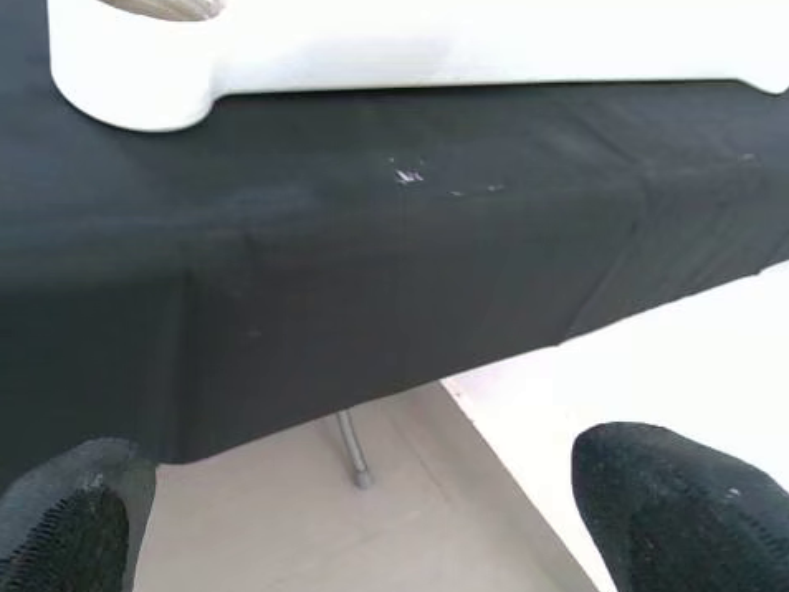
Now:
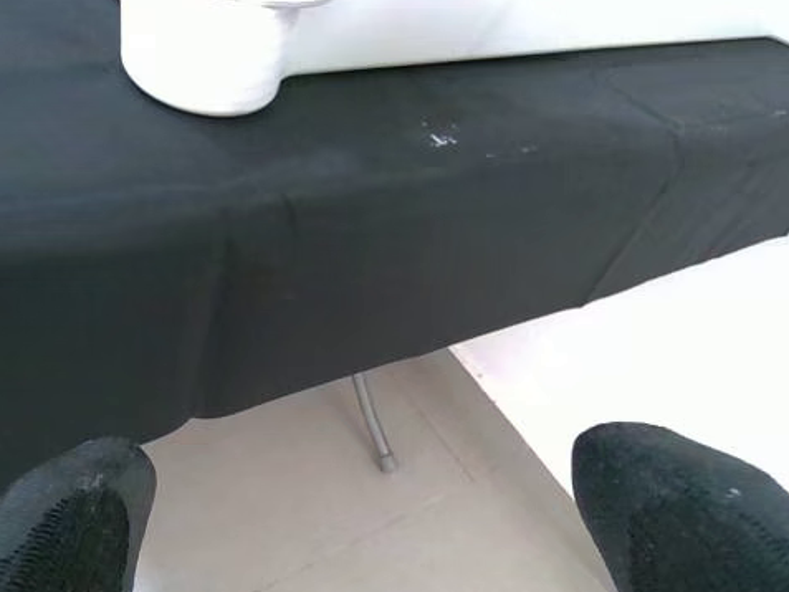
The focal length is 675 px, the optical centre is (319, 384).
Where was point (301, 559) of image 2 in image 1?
[273, 574]
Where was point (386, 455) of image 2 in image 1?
[362, 471]
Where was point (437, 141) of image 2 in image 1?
[403, 178]
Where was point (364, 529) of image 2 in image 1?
[338, 545]
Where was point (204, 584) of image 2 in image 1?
out of view
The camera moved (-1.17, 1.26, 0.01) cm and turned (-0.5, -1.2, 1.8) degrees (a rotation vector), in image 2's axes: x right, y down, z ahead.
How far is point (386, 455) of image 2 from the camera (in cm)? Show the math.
In image 1: (362, 471)
Lens distortion: small
With the camera's turn undone = (362, 471) rotated by (0.5, 1.2, -1.8) degrees = (379, 464)
Disparity in y = 464 - 455 = 9 px, too small to triangulate
Depth: about 104.6 cm
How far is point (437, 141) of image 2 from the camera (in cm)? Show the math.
In image 1: (403, 178)
Lens distortion: small
With the camera's turn undone = (403, 178) rotated by (0.5, 1.2, -1.8) degrees = (411, 168)
Disparity in y = 168 - 141 = 27 px
Pixels from centre = 168 - 384 = -216 px
Depth = (focal length * move down - pixels from centre * move ahead) / disparity = (675 * 1.26 - (-216) * 0.01) / 27 = (850.5 - (-2.16)) / 27 = 852.66 / 27 = 31.6 cm
